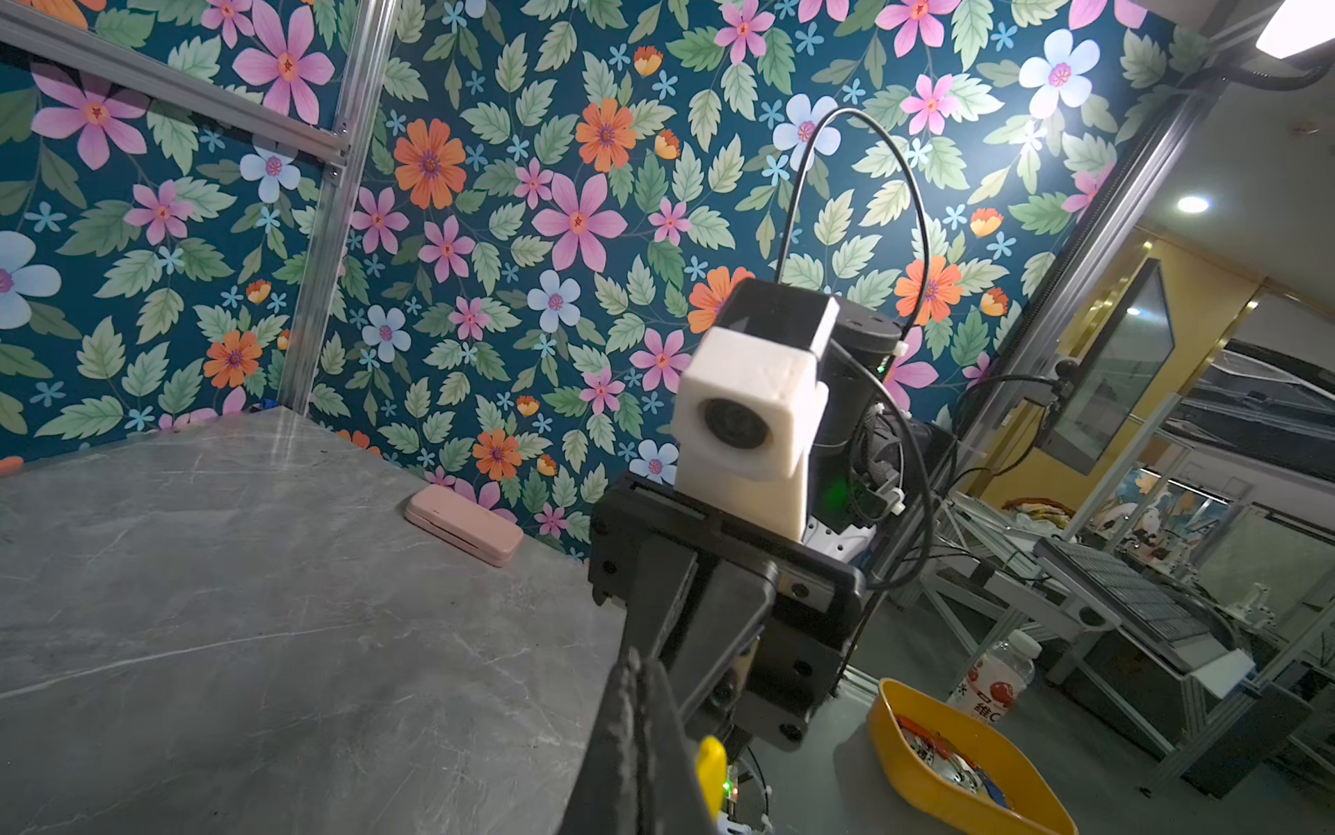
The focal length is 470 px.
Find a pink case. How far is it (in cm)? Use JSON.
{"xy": [438, 509], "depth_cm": 67.6}
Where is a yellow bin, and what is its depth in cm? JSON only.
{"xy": [952, 807], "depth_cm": 58.0}
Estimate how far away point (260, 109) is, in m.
0.564
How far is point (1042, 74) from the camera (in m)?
0.585
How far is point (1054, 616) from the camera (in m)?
0.639
